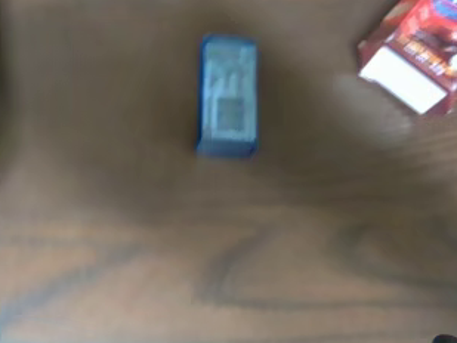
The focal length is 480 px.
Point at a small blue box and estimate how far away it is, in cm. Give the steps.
Location: (228, 52)
Endpoints: (227, 156), (232, 38)
Size in the image = sqrt((232 - 227)^2 + (156 - 38)^2) = 118 px
True size ≈ 8.0 cm
Distance from the camera = focal length * true size / size in the image = 480 * 8.0 / 118 = 32.5 cm
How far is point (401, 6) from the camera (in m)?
0.347
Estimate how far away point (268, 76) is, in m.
0.350
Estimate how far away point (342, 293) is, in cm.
31.9
